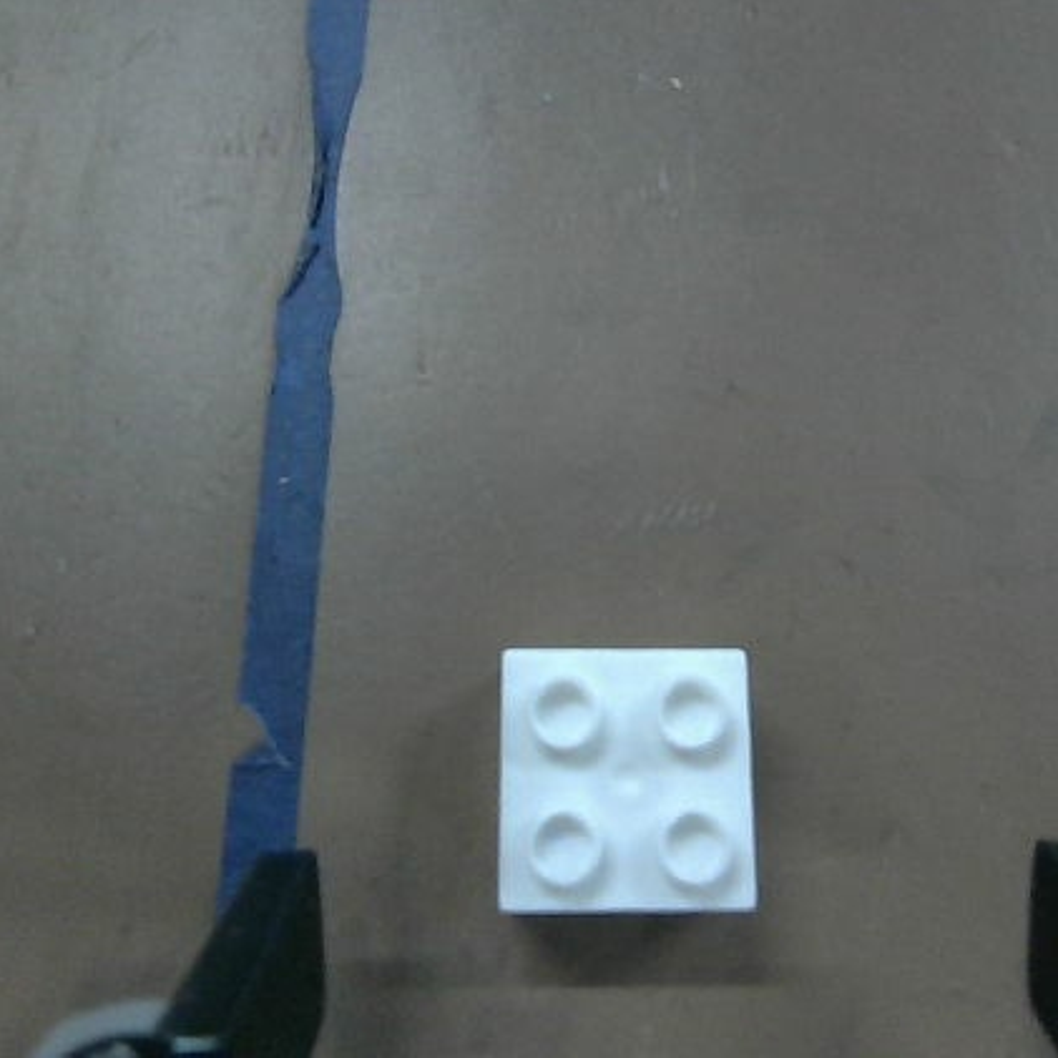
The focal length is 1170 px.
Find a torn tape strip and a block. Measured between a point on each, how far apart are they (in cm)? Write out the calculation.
Torn tape strip: pixel (262, 807), depth: about 16.3 cm
Block: pixel (624, 742), depth: about 14.7 cm
Offset in the image plane: about 5.2 cm
Depth offset = 16.3 - 14.7 = 1.6 cm
Distance = sqrt(offset in the image plane^2 + depth offset^2) = sqrt(5.2^2 + 1.6^2) = 5.4 cm
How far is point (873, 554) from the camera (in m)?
0.174
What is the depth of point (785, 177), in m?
0.190
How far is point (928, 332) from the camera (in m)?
0.184
